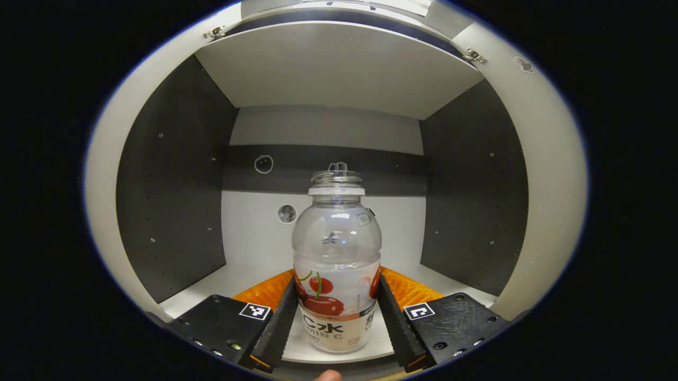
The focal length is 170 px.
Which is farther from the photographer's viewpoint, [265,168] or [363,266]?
[265,168]

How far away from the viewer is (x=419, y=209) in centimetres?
37.1

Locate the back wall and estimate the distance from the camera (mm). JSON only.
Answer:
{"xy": [264, 164], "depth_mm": 319}

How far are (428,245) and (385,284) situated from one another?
30.7cm

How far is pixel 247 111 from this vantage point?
1.014 feet

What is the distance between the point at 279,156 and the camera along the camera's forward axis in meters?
0.32

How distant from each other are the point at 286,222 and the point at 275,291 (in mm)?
242

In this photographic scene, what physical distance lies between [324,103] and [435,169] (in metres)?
0.29

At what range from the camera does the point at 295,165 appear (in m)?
0.33

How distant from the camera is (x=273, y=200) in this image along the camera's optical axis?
0.32 m

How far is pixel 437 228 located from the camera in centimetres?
32.6

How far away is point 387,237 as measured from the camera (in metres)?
0.36

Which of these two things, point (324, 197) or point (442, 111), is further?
point (442, 111)

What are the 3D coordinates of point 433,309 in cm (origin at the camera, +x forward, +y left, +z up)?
(6.1, -4.9, -7.1)

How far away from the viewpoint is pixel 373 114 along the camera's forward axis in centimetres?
34.9

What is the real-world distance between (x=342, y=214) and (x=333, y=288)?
0.178 feet

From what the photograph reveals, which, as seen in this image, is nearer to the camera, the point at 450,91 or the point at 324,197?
the point at 324,197

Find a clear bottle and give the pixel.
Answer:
(337, 248)

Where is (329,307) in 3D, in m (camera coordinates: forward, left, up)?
(0.092, 0.009, -0.088)
